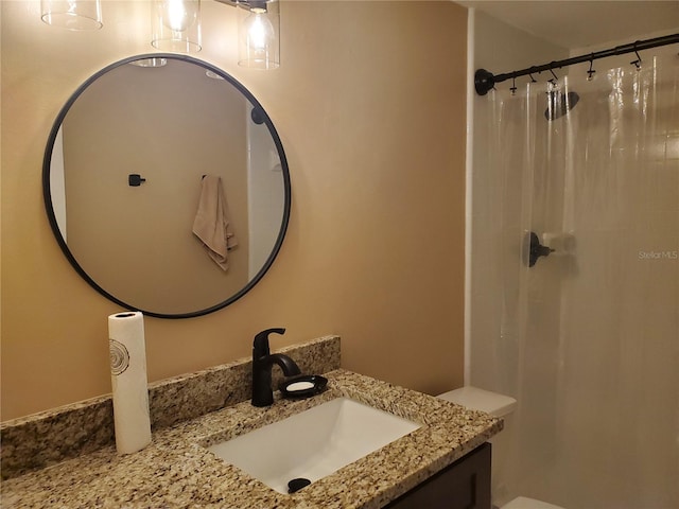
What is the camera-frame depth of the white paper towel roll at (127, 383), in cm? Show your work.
Edges: (125, 311), (134, 452)
True size parallel to the image plane ≈ 31.0 cm
Size in the image = √((134 - 125)² + (452 - 311)²) = 141 px
Focal length ≈ 480 px
Distance from the camera = focal length · true size / size in the image = 480 · 31.0 / 141 = 105.5 cm
